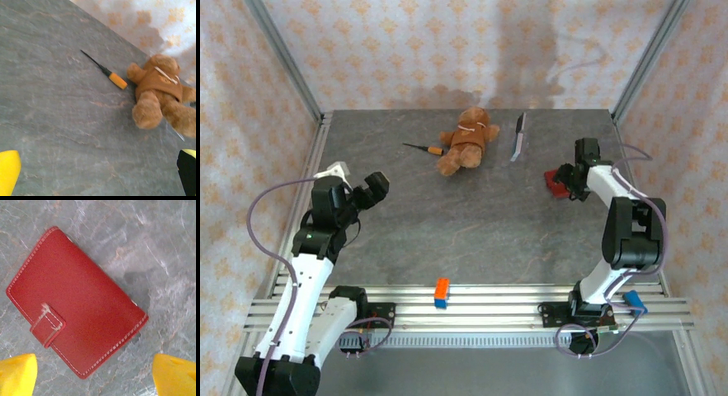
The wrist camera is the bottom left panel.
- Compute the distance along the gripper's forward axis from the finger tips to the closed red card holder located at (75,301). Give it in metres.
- 0.046 m
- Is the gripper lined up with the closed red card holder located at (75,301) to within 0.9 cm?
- Nope
